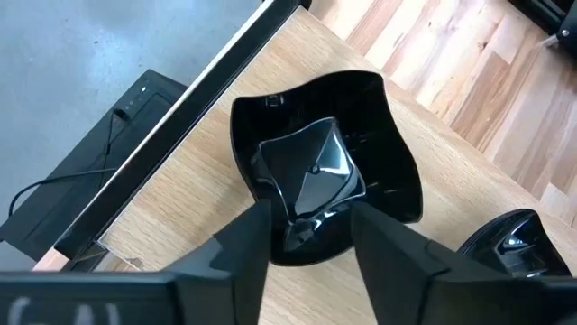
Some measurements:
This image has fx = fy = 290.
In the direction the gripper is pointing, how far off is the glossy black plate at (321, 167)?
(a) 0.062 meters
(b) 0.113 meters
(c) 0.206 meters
a
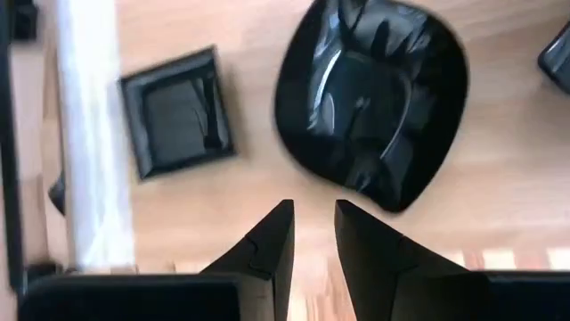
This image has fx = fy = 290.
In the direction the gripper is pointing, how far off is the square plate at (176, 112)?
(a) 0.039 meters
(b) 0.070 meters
b
